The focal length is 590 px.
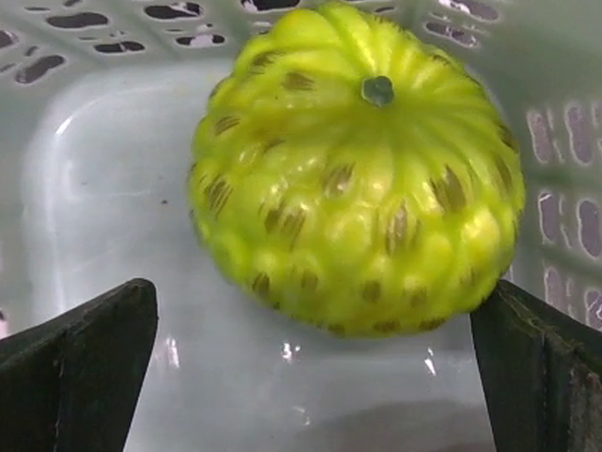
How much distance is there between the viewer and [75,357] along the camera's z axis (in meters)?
0.10

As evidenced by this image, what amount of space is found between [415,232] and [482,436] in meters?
0.11

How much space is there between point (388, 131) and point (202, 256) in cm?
8.9

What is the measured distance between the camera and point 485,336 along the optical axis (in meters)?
0.13

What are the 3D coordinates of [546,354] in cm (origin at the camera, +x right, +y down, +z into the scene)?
(4.2, 2.2, 9.8)

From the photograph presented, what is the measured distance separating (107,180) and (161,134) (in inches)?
0.87

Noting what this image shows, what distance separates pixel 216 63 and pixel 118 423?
0.11 metres

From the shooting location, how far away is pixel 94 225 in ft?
0.62

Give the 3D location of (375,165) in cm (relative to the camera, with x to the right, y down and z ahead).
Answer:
(1.4, -1.2, 11.2)

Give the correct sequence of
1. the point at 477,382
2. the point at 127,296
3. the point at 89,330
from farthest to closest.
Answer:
1. the point at 477,382
2. the point at 127,296
3. the point at 89,330

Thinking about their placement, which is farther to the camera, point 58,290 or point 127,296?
point 58,290

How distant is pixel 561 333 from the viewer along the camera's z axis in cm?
9.9

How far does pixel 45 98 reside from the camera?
0.18 m

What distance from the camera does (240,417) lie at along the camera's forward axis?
0.20 m

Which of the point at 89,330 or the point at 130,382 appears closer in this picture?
the point at 89,330

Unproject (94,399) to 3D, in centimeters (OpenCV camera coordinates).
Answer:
(-3.8, 3.2, 11.2)

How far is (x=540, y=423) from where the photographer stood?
0.10m

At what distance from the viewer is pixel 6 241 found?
0.600 feet

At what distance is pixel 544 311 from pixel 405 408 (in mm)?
89

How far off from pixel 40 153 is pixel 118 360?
8.9cm

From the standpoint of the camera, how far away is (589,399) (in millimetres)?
81

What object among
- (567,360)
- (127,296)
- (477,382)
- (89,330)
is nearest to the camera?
(567,360)

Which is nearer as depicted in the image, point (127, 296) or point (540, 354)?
point (540, 354)
